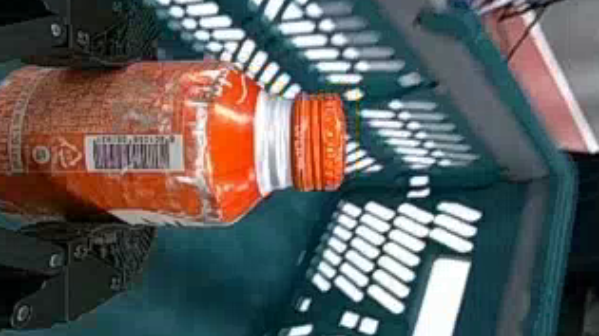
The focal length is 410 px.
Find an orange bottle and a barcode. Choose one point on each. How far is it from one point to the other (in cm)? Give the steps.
Orange bottle: pixel (90, 97), depth ≈ 15.3 cm
Barcode: pixel (135, 152), depth ≈ 14.3 cm
Gap across the image ≈ 2.9 cm
Depth gap = 15.3 − 14.3 = 1.0 cm
Distance = √(gap across the image² + depth gap²) = √(2.9² + 1.0²) = 3.1 cm
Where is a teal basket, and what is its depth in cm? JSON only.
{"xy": [556, 232], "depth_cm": 28.0}
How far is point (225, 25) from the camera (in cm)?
32.0
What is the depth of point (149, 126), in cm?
14.3
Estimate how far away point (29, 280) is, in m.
0.122
